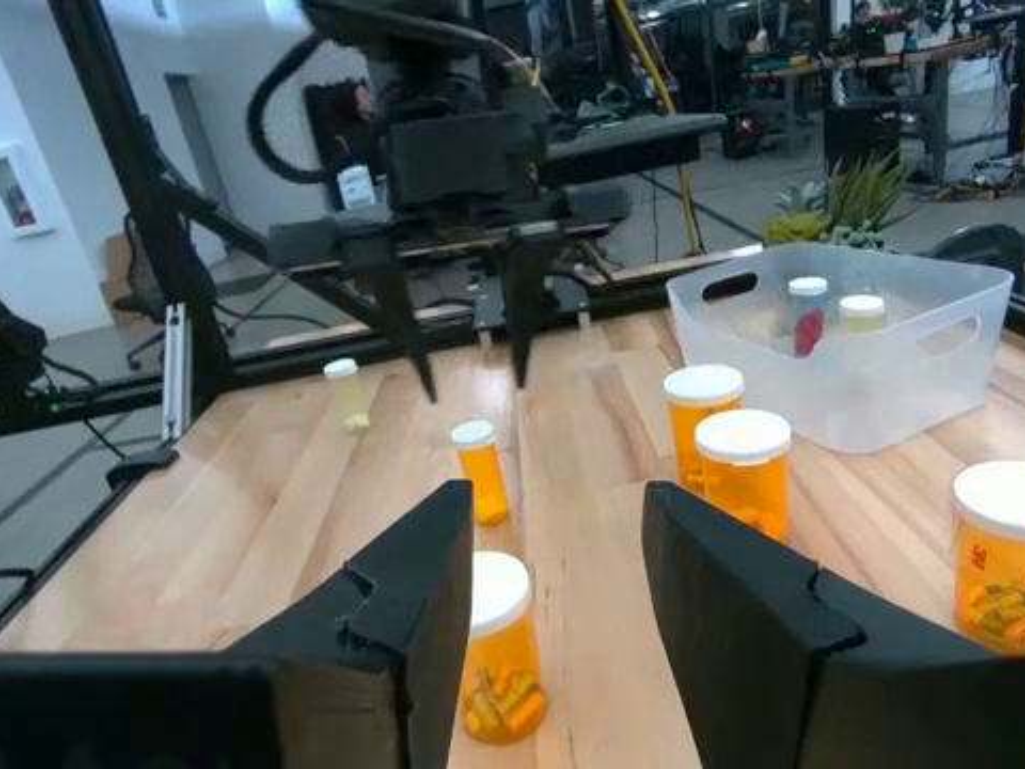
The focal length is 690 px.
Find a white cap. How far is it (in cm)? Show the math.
Position in the image: (742, 436)
Endpoints: (697, 437), (791, 437)
Size in pixels = 791 - 697 = 94 px
Physical size ≈ 4.4 cm
Depth = focal length * physical size / size in pixels = 690 * 4.4 / 94 = 32.3 cm
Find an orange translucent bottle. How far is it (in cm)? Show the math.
Position in the image: (475, 434)
Endpoints: (469, 421), (498, 522)
Size in pixels = sqrt((498 - 469)^2 + (522 - 421)^2) = 105 px
Physical size ≈ 6.7 cm
Depth = focal length * physical size / size in pixels = 690 * 6.7 / 105 = 44.0 cm
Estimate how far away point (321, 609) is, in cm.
6.5
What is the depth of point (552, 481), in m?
0.46
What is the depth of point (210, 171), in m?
4.35
